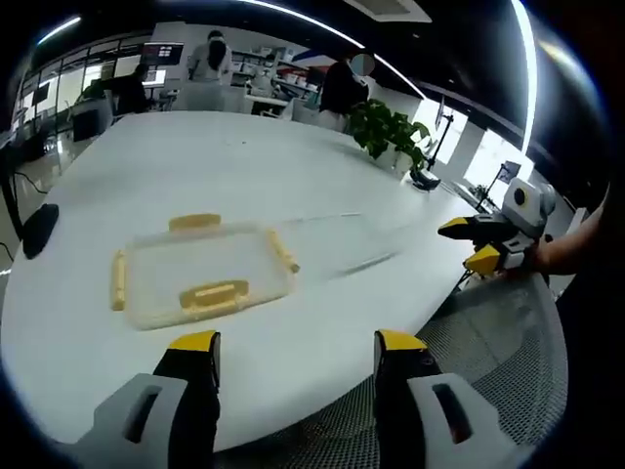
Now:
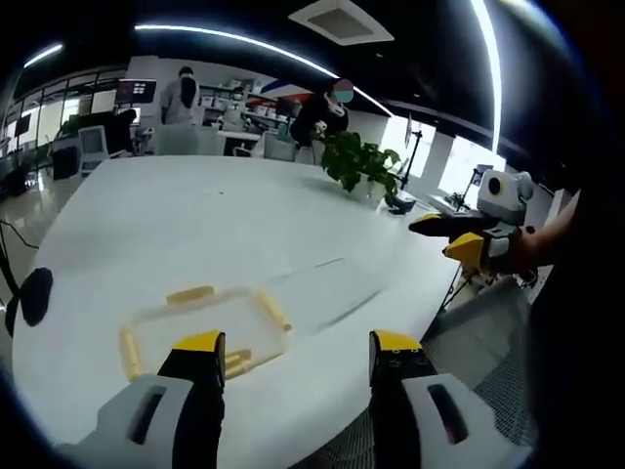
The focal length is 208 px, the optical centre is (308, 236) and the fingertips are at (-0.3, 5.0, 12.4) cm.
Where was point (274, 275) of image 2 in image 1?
[286, 217]
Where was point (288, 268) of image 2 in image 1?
[303, 213]
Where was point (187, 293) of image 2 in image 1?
[191, 219]
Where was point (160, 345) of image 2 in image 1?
[153, 272]
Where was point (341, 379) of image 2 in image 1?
[346, 347]
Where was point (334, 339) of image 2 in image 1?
[343, 291]
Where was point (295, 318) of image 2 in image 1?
[304, 260]
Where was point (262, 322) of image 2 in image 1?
[267, 260]
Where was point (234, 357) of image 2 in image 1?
[228, 286]
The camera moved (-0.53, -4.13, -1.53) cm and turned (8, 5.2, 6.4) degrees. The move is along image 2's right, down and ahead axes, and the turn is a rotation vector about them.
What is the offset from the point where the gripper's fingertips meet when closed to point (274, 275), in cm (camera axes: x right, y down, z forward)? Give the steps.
Match in image 1: (286, 217)
Lens distortion: small
Without the rotation = (286, 217) rotated by (-8, -5.2, -6.4) degrees = (266, 250)
Parallax in y = 250 − 275 = -25 px
Pixels from centre = 250 − 236 = 14 px
Depth = (focal length × move down − pixels from centre × move ahead) / parallax = (208 × (-4.13) − 14 × (-1.53)) / (-25) = (-859.04 − (-21.42)) / (-25) = -837.62 / (-25) = 33.5 cm
Right of the camera = (x − centre x) × depth / focal length = (274 − 308) × 33.5 / 208 = -5.5 cm
Down from the camera = (y − centre y) × depth / focal length = (275 − 236) × 33.5 / 208 = 6.3 cm
Offset = (right, down, depth) − fingertips = (-5.5, 6.3, 33.5) − (-0.3, 5.0, 12.4) = (-5.2, 1.3, 21.1) cm
Between the fingers? no
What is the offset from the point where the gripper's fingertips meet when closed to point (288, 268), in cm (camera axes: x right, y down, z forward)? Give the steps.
Match in image 1: (303, 213)
Lens distortion: small
Without the rotation = (303, 213) rotated by (-8, -5.2, -6.4) degrees = (283, 244)
Parallax in y = 244 − 268 = -24 px
Pixels from centre = 244 − 236 = 8 px
Depth = (focal length × move down − pixels from centre × move ahead) / parallax = (208 × (-4.13) − 8 × (-1.53)) / (-24) = (-859.04 − (-12.24)) / (-24) = -846.8 / (-24) = 35.3 cm
Right of the camera = (x − centre x) × depth / focal length = (288 − 308) × 35.3 / 208 = -3.4 cm
Down from the camera = (y − centre y) × depth / focal length = (268 − 236) × 35.3 / 208 = 5.4 cm
Offset = (right, down, depth) − fingertips = (-3.4, 5.4, 35.3) − (-0.3, 5.0, 12.4) = (-3.1, 0.4, 22.9) cm
Between the fingers? no
